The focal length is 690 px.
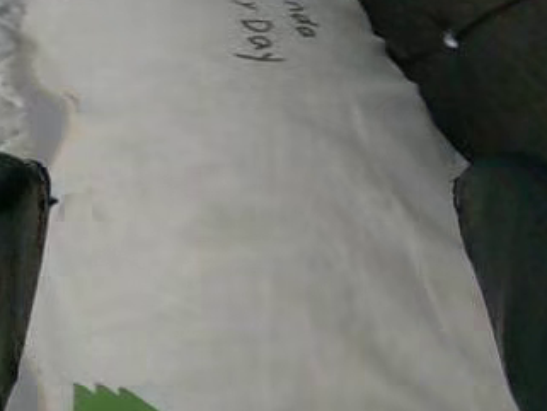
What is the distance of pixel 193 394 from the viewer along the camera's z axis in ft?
1.08

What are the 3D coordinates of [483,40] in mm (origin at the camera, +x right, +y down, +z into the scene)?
(144, -115, 488)

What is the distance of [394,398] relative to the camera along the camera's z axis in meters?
0.33

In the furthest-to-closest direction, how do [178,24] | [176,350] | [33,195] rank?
[178,24] > [176,350] > [33,195]

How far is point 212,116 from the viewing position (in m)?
0.43

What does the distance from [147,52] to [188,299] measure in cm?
20.5

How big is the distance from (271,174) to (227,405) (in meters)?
0.13

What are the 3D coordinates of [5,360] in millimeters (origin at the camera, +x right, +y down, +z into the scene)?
(-34, 20, 88)

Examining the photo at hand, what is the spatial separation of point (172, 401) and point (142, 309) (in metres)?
0.05

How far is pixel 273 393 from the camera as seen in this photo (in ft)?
1.08

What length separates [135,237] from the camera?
38.3 cm

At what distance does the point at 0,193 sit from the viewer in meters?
0.08

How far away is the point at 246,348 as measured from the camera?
338 mm

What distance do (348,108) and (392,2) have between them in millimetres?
192

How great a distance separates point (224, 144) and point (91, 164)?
8.6cm

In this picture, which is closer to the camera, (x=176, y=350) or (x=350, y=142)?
(x=176, y=350)

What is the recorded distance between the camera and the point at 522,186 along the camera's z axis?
0.304 feet

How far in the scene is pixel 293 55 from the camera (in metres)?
0.48

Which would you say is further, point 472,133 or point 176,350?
point 472,133

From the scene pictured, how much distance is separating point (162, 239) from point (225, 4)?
22.0cm

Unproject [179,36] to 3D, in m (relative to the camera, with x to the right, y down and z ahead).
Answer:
(-0.067, -0.120, 0.485)

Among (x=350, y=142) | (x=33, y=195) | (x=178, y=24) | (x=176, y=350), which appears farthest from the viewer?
(x=178, y=24)
